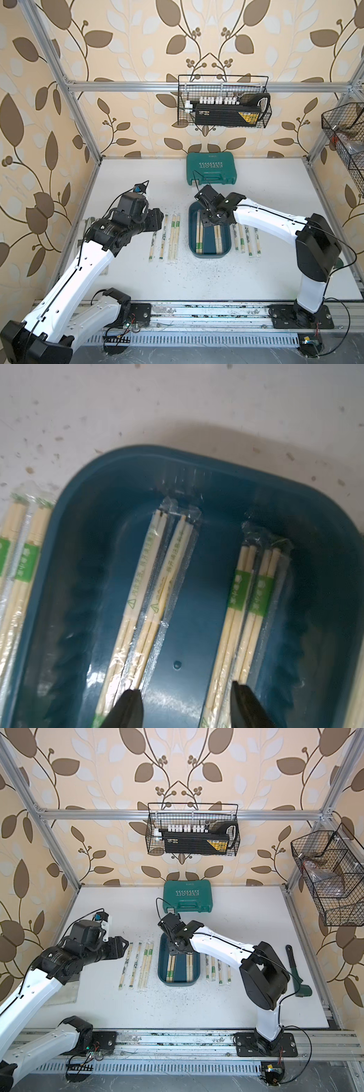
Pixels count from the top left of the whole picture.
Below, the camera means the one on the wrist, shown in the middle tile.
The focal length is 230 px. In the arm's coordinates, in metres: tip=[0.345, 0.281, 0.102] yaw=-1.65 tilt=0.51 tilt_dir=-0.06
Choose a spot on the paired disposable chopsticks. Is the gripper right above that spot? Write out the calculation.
Paired disposable chopsticks: pixel (153, 600)
Where the gripper would land: (184, 645)
Offset right in the picture ≈ -0.024 m
Offset up in the picture ≈ 0.032 m
Picture right, in the arm's axes = (cos(yaw), sin(yaw)) = (cos(-1.65), sin(-1.65)) = (-0.079, -0.997)
Picture up, in the arm's axes = (-sin(yaw), cos(yaw)) = (0.997, -0.079)
Move = offset right × picture right + offset up × picture up = -0.024 × (-0.079, -0.997) + 0.032 × (0.997, -0.079) = (0.034, 0.021) m
New position = tip + move = (0.345, 0.281) + (0.034, 0.021) = (0.379, 0.302) m
Distance to move = √(0.034² + 0.021²) = 0.040 m
Lined up (within 0.02 m)? 0.040 ≥ 0.02, so no
